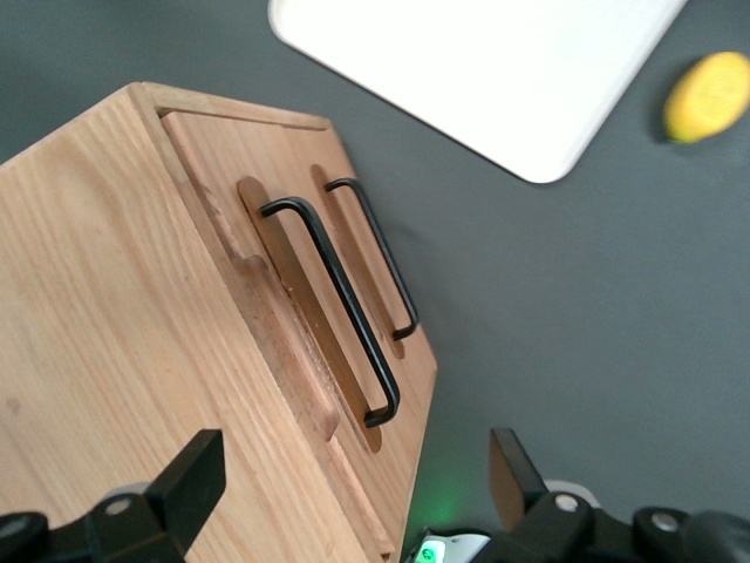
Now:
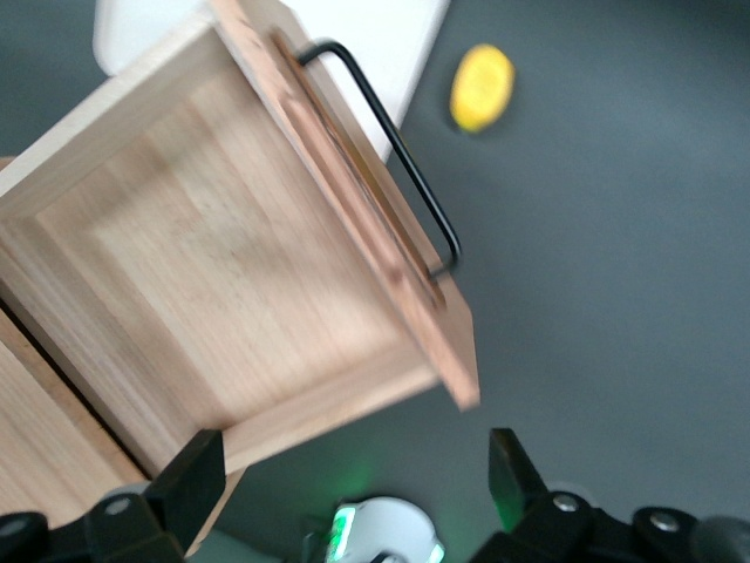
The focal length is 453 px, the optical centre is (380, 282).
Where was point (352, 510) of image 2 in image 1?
[441, 545]
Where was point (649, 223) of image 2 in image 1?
out of view
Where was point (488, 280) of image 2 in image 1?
[660, 315]
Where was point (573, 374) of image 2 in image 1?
[735, 434]
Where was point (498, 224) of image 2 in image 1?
[688, 255]
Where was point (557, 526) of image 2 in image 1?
on the gripper
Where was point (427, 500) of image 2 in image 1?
hidden
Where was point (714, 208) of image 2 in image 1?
out of view
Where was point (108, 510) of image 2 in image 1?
on the gripper
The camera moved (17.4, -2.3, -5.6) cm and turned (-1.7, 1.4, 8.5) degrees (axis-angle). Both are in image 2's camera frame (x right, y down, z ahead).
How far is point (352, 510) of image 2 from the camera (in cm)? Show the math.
Match in image 1: (441, 545)
Lens distortion: small
With the camera's turn undone = (441, 545) rotated by (1.7, -1.4, -8.5) degrees = (465, 516)
Parallax in x = 465 − 352 = 113 px
Pixels from centre = 465 − 380 = 85 px
Depth = (focal length × move right − pixels from centre × move ahead) / parallax = (453 × 17.4 − 85 × (-5.6)) / 113 = (7882.2 − (-476)) / 113 = 8358.2 / 113 = 74.0 cm
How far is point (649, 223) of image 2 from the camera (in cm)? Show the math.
Match in image 1: out of view, so can't triangulate
Depth by eye ≈ 52.8 cm
